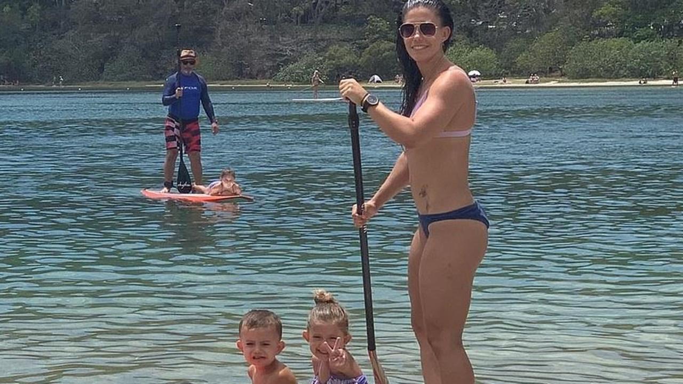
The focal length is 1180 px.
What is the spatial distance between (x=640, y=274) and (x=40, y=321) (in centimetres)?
561

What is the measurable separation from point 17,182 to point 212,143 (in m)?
12.9

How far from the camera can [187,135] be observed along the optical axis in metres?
17.4

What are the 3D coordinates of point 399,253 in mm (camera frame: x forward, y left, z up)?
(12828, -633, -662)

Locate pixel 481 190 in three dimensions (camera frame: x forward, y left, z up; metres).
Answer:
(19.55, -2.30, 0.03)

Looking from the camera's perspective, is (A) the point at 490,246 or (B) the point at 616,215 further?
(B) the point at 616,215

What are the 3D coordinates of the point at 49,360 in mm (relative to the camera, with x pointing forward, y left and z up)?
(8406, 2071, -1200)

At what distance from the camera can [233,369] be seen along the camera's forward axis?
8133 mm

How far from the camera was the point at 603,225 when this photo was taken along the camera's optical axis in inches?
582

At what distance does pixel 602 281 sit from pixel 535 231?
3301 mm

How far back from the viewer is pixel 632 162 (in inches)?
976

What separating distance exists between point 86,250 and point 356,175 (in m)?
7.81

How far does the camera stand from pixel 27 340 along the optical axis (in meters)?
9.02

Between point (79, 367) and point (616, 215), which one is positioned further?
point (616, 215)

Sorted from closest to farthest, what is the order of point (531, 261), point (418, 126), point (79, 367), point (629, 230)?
point (418, 126) < point (79, 367) < point (531, 261) < point (629, 230)

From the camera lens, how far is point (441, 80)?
19.1ft

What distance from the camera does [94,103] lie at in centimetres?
7719

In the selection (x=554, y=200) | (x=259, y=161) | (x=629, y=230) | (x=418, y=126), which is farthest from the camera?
(x=259, y=161)

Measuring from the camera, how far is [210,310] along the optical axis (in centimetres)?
998

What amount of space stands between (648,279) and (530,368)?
352 cm

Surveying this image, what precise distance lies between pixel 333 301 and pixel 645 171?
17.5 m

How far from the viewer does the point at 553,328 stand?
917cm

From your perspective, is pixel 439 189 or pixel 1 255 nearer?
pixel 439 189
